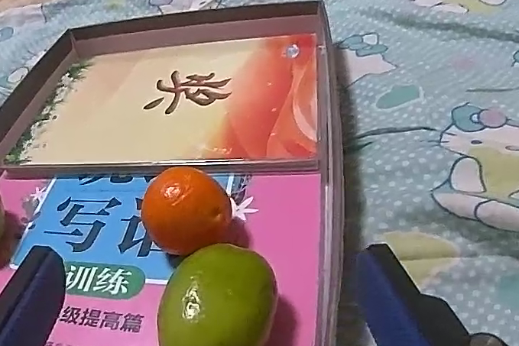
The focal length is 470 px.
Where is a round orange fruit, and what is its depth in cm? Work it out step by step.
Pixel: (186, 207)
Edge pixels: (143, 225), (225, 192)
Size in the image = sqrt((225 - 143)^2 + (225 - 192)^2) = 88 px
Actual size ≈ 3.9 cm
Depth = focal length * actual size / size in the image = 470 * 3.9 / 88 = 20.8 cm
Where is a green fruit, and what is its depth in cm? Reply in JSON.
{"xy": [220, 297], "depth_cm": 15.3}
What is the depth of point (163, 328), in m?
0.15
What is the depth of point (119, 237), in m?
0.23
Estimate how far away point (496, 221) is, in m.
0.17
